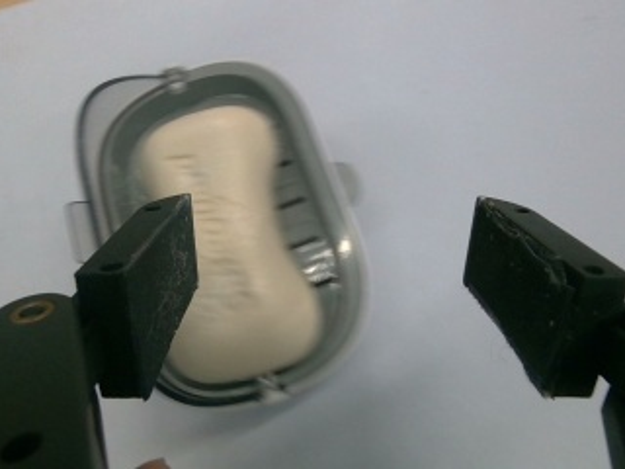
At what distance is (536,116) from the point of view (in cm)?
21.9

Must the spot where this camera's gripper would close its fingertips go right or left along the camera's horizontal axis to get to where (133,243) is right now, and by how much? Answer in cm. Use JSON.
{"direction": "left", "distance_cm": 3.7}

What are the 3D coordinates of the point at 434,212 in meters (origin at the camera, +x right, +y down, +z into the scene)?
(0.057, -0.011, 0.201)

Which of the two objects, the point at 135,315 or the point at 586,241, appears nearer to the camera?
the point at 135,315

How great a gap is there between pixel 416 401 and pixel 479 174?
11.0 centimetres

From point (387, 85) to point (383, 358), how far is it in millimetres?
135

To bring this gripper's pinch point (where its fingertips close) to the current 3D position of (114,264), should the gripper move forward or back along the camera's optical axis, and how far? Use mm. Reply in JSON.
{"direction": "back", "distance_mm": 35}

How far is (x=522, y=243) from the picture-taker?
0.087 metres

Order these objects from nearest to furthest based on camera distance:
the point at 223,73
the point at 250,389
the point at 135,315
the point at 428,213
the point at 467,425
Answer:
the point at 135,315 → the point at 250,389 → the point at 223,73 → the point at 467,425 → the point at 428,213

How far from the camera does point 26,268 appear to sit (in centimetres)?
18.4

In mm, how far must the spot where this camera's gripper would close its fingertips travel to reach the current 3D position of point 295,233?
47

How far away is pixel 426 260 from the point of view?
0.640ft

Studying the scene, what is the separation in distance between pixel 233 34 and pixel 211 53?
0.053 feet

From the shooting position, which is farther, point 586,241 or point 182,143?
point 586,241

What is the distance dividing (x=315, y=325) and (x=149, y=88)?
0.107 meters

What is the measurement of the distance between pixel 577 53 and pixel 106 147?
0.242m

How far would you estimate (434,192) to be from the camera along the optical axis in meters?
0.204

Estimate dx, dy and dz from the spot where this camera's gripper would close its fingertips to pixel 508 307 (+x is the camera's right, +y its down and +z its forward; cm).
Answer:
(4.0, 2.0, -1.6)

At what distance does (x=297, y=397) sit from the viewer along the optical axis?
176 millimetres

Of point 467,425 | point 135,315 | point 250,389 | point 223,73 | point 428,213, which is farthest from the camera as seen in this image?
point 428,213

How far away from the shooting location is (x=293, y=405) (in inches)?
6.91

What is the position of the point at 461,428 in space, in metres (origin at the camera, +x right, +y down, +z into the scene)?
(0.062, 0.081, 0.178)

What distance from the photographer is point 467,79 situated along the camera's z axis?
22.2cm

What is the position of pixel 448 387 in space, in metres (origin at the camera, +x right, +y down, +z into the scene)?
(0.058, 0.066, 0.181)

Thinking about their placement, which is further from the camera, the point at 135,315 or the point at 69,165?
the point at 69,165

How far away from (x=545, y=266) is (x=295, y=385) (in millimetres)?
84

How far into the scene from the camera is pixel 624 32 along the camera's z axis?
0.236m
